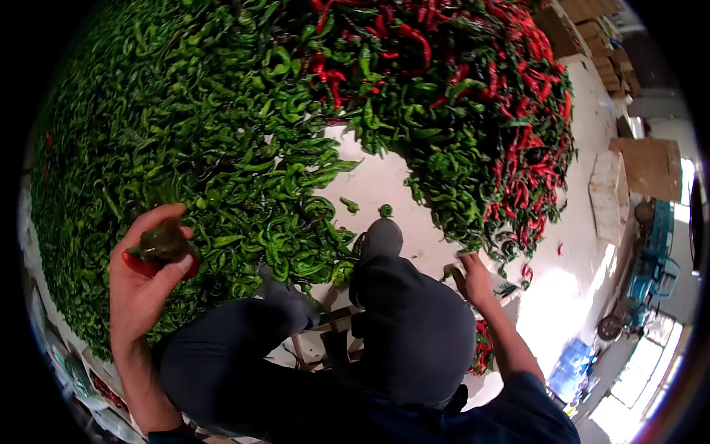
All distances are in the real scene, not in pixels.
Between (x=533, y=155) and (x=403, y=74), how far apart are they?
1.600 feet

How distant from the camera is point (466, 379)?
2.430ft

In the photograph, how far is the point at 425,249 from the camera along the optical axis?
2.339 ft

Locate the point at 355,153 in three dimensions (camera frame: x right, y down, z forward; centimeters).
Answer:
(-1.8, -19.8, 61.8)

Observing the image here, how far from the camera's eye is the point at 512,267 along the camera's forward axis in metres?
0.804

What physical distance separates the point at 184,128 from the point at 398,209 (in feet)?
2.214

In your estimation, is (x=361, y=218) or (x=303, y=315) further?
(x=361, y=218)

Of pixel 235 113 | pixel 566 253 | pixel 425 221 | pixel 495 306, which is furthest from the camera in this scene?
pixel 566 253

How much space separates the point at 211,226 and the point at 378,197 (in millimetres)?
469

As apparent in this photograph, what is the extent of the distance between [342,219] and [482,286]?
41.3cm

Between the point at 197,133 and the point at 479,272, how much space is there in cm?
75.0

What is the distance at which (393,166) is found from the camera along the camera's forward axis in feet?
2.102

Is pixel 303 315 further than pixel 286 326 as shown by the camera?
Yes

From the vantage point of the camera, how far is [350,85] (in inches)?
21.31

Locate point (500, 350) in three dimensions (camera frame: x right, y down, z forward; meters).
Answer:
(0.279, 0.255, 0.341)

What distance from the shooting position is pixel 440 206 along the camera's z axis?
2.113 ft

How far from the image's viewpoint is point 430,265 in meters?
0.724

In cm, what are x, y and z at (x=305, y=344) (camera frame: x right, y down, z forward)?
(-19.9, 42.0, 70.0)

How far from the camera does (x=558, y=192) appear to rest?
78.9cm

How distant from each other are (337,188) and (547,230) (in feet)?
3.248

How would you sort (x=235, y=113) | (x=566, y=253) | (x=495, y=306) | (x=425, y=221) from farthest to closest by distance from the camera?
(x=566, y=253) > (x=425, y=221) > (x=235, y=113) > (x=495, y=306)

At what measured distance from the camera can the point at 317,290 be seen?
662 millimetres

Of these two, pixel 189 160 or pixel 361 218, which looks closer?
pixel 189 160
